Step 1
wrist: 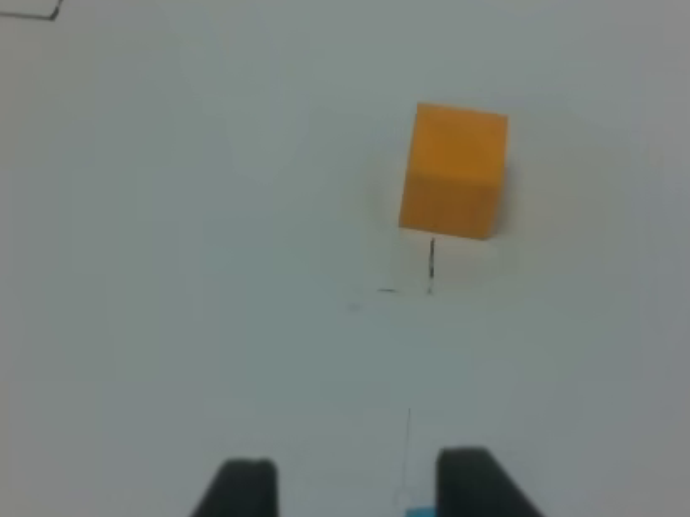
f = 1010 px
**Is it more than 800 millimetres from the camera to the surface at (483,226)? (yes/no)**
no

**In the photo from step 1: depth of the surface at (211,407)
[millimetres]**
about 393 millimetres

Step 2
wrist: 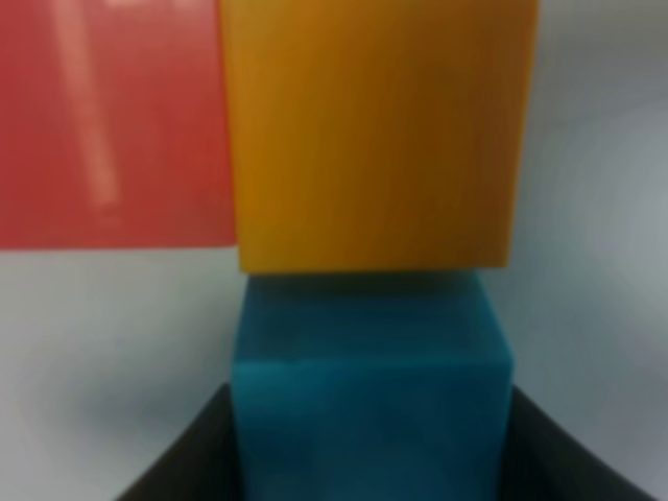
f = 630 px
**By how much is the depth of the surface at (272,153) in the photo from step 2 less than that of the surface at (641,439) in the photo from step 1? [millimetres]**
304 millimetres

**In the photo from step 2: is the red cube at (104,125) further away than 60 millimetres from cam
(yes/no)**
yes

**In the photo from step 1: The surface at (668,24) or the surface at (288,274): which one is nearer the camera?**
the surface at (288,274)

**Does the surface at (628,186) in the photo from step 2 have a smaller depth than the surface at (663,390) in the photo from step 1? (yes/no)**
yes

